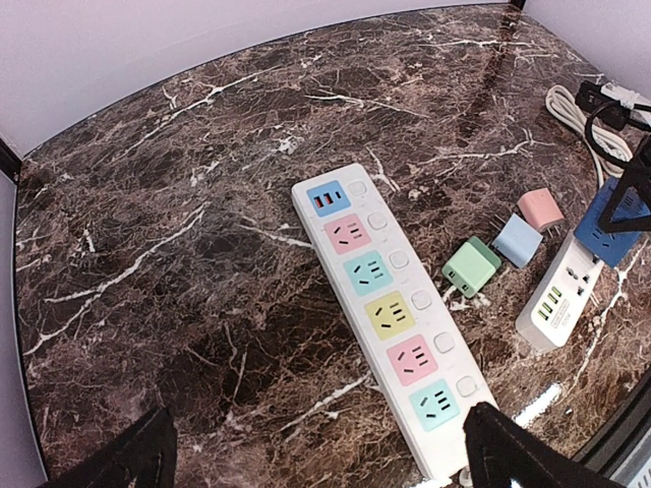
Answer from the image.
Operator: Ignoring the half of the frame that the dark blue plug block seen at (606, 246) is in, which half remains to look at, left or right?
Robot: Left.
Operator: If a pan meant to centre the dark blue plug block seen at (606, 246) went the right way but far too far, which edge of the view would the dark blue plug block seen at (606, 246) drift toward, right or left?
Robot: Left.
